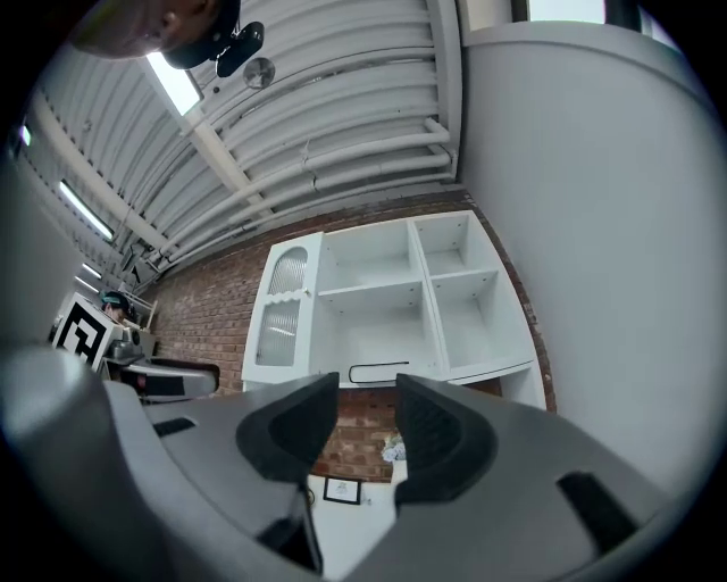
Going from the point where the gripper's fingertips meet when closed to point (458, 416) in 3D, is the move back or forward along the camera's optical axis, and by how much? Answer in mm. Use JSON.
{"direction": "back", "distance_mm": 57}

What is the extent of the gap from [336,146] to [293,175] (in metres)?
0.530

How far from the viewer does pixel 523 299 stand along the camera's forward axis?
0.748 metres

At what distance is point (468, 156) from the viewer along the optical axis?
40.98 inches

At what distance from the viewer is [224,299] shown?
48.04 inches

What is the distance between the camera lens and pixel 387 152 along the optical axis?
4.109ft

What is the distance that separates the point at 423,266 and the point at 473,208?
3.193 ft

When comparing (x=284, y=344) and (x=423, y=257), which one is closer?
(x=284, y=344)

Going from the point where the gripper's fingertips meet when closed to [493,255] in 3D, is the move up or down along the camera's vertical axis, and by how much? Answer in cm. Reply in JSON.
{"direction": "up", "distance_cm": 18.3}

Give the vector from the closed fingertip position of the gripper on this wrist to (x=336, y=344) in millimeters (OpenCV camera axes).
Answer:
(-131, 204, 648)

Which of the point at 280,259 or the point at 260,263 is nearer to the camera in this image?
the point at 280,259

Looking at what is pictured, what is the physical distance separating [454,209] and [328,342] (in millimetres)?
1262

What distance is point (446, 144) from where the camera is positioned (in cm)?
102.8

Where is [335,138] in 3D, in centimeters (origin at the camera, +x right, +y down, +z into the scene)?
(-26.9, -129.7, 118.2)

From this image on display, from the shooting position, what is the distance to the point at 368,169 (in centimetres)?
108.0

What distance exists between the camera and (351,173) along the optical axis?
1.103 metres

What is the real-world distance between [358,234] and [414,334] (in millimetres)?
530

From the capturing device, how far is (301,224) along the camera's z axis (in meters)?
1.443

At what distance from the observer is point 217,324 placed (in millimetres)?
1104

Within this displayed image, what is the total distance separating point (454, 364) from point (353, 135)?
1.776 meters

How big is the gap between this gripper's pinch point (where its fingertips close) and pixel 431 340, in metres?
0.494

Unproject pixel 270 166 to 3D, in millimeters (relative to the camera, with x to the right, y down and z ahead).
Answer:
(-925, -1178, 1317)

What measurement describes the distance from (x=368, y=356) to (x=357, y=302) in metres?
0.246

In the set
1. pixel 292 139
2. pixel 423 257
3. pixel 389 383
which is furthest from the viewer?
pixel 292 139

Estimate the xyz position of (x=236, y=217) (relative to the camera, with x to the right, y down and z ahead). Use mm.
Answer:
(-1206, -660, 1298)

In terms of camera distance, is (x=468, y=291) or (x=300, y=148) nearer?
(x=468, y=291)

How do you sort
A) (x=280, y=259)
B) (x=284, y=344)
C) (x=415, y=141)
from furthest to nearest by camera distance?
(x=415, y=141) → (x=280, y=259) → (x=284, y=344)
